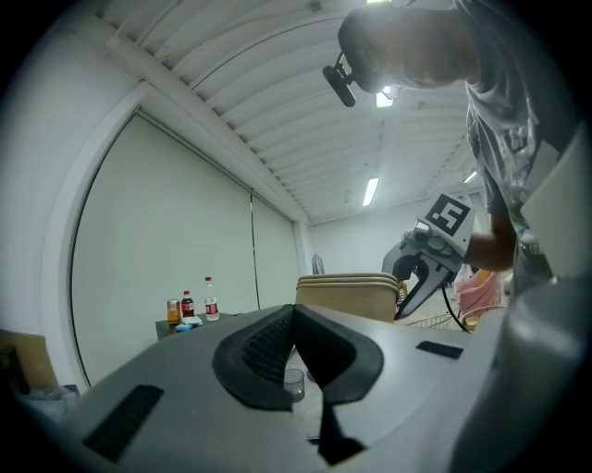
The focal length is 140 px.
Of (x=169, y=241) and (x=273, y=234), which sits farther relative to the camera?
(x=273, y=234)

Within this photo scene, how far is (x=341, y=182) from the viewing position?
257.4 centimetres

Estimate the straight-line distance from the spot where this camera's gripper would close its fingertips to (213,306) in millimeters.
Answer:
701

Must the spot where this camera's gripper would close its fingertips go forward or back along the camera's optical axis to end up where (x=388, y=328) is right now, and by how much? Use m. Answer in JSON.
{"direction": "back", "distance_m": 0.061}

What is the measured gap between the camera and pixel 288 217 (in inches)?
127.57

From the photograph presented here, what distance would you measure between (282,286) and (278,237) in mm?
896

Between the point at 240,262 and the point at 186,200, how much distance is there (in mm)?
855

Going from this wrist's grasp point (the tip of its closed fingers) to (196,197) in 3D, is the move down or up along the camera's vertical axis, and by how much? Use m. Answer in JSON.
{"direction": "up", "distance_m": 0.411}

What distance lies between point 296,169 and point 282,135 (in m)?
0.678

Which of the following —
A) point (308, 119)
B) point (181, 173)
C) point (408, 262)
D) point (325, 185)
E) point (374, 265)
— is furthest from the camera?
point (374, 265)

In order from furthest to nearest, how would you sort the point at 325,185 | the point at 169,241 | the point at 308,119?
1. the point at 325,185
2. the point at 308,119
3. the point at 169,241

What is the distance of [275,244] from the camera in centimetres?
238.8

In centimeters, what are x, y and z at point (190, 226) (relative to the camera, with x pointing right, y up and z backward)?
(-88.7, 7.2, -101.6)

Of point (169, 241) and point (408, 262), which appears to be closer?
point (408, 262)

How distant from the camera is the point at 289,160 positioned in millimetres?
1958

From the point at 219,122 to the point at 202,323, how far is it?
1.762 metres

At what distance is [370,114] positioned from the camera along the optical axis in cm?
126.8

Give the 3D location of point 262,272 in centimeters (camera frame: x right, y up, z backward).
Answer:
(-44.9, -51.7, -183.9)

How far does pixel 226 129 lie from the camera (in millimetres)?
1231

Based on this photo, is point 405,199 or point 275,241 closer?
point 275,241

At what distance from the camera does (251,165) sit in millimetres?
1702

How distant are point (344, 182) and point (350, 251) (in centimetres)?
171.6

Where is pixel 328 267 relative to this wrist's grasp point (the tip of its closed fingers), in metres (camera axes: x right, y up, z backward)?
(0.849, -0.769, -3.337)

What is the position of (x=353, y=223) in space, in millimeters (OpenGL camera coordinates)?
(1569, 327, -3561)

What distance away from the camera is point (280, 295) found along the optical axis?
211.8 cm

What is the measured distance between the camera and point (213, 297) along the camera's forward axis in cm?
60.7

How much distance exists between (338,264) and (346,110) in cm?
311.2
